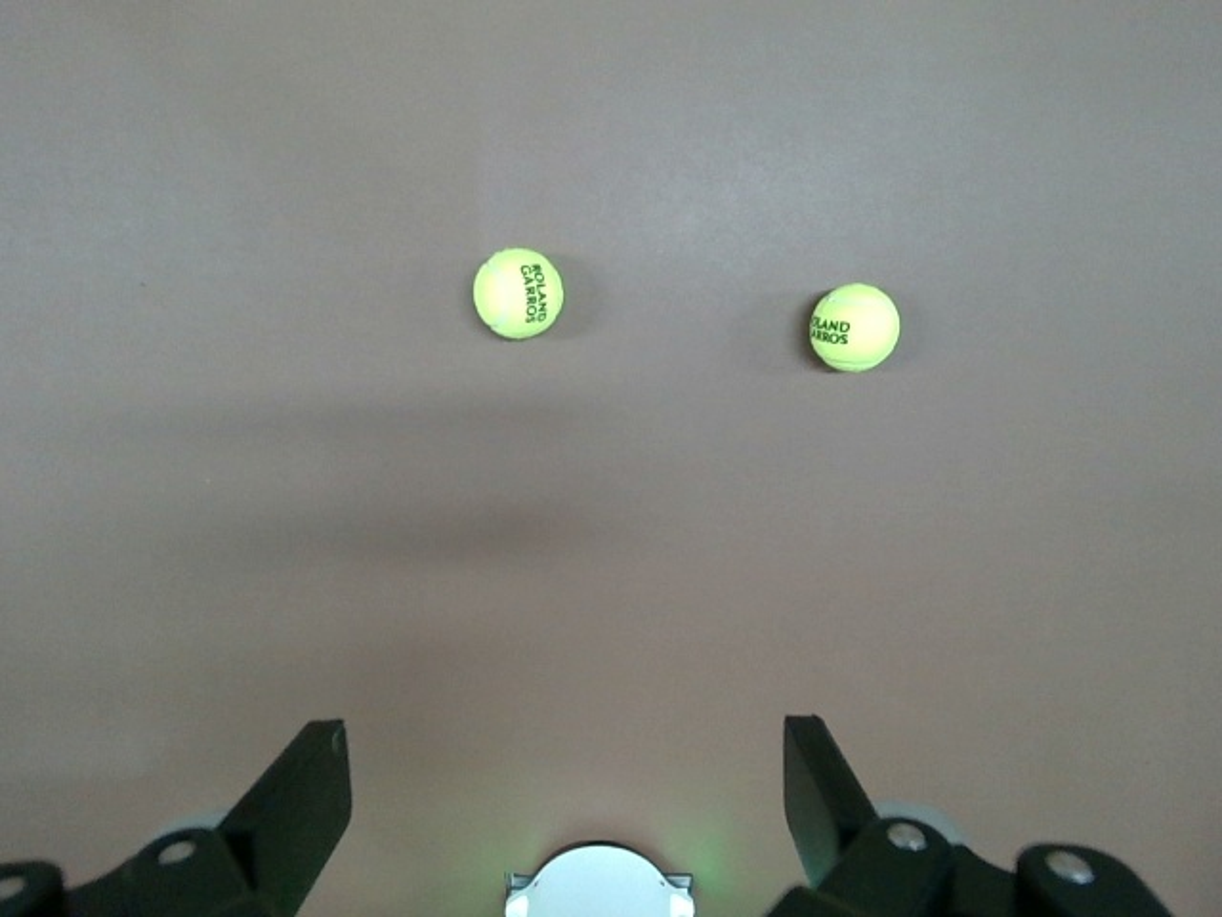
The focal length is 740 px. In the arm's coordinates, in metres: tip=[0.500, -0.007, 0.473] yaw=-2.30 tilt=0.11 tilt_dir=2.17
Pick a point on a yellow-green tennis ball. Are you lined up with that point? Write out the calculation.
Yellow-green tennis ball: at (520, 295)
Where the gripper would land: (611, 410)
Error right in the image ~ -0.066 m
Error up in the image ~ 0.096 m
Image right, in the arm's axes = (cos(yaw), sin(yaw)) = (cos(-2.30), sin(-2.30)) = (-0.666, -0.746)
Image up, in the arm's axes = (-sin(yaw), cos(yaw)) = (0.746, -0.666)
Move = error right * image right + error up * image up = -0.066 * (-0.666, -0.746) + 0.096 * (0.746, -0.666) = (0.116, -0.015) m
Target = tip + move = (0.500, -0.007) + (0.116, -0.015) = (0.616, -0.022) m
Length of the move = sqrt(0.116**2 + (-0.015)**2) = 0.117 m
Lined up (within 0.02 m)? 0.117 >= 0.02, so no
